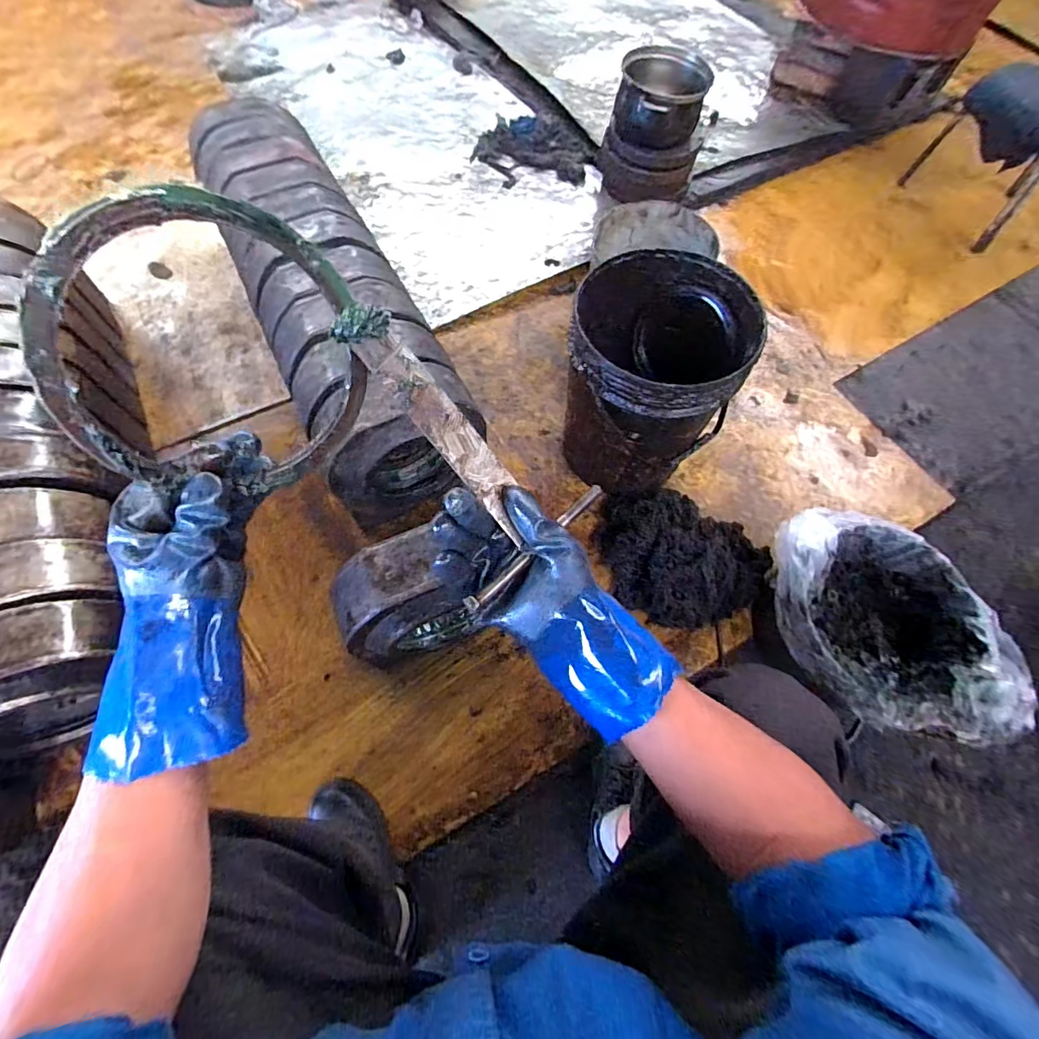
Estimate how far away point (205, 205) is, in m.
0.327
